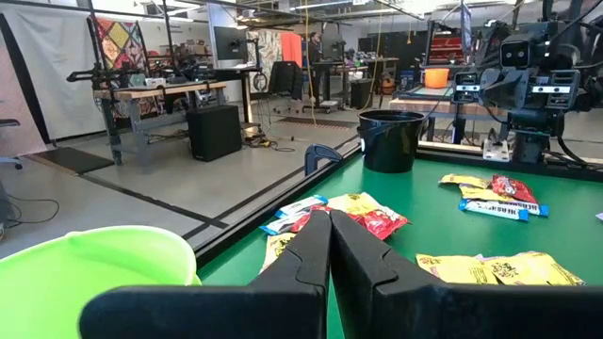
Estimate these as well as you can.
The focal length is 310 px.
the red packet seen at (507, 186) distance from the black bucket seen at (390, 128)	22.9 cm
the yellow packet seen at (457, 268) distance from the green bucket seen at (101, 259)	35.7 cm
the black bucket seen at (390, 128) width estimate	11.8 cm
depth of the green bucket seen at (101, 259)	25.2 cm
